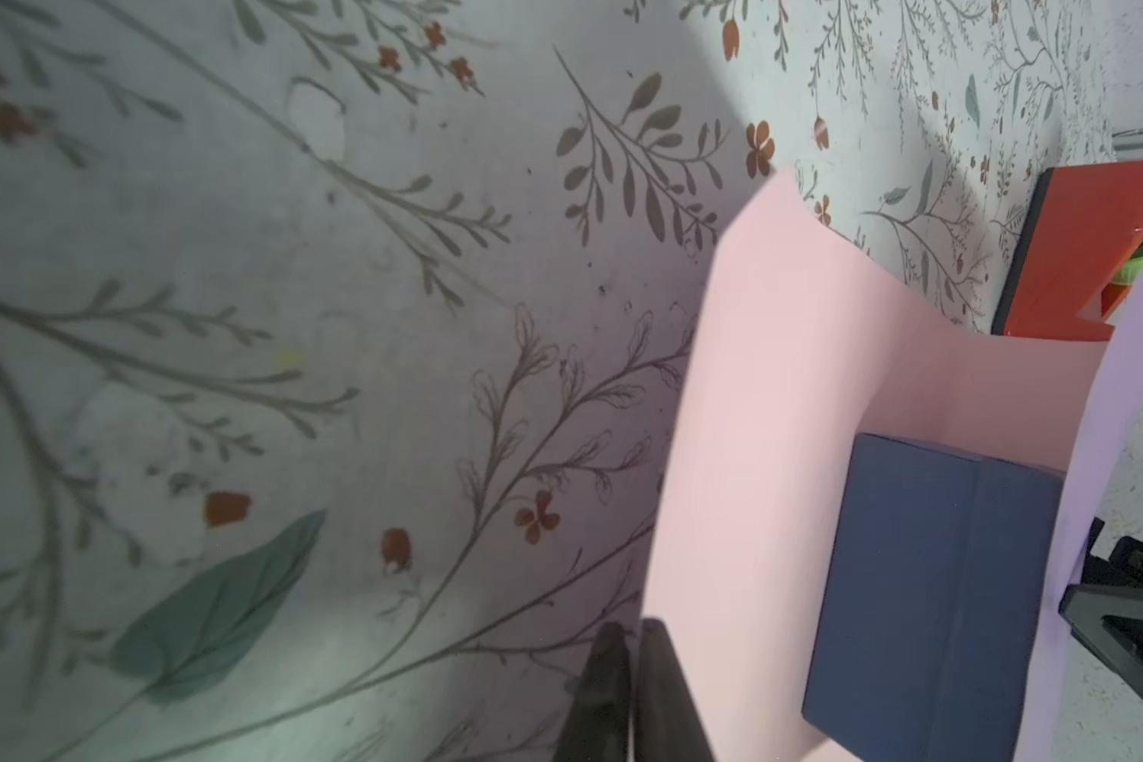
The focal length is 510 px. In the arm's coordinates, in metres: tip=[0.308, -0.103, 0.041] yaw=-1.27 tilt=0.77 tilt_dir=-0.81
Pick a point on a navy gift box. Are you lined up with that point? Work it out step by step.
Navy gift box: at (933, 595)
Where the gripper would land, going straight down: (550, 567)
Offset right in the picture: about 0.127 m
Offset up in the picture: about -0.040 m
Picture right, in the arm's axes = (cos(yaw), sin(yaw)) = (cos(-1.27), sin(-1.27)) = (0.296, -0.955)
Picture up, in the arm's axes = (-sin(yaw), cos(yaw)) = (0.955, 0.296)
Move = offset right * picture right + offset up * picture up = 0.127 * (0.296, -0.955) + (-0.040) * (0.955, 0.296) = (-0.001, -0.133) m
New position = tip + move = (0.308, -0.103) + (-0.001, -0.133) = (0.307, -0.236) m
Distance to move = sqrt((-0.001)^2 + (-0.133)^2) = 0.133 m
Lined up (within 0.02 m)? 0.133 >= 0.02, so no
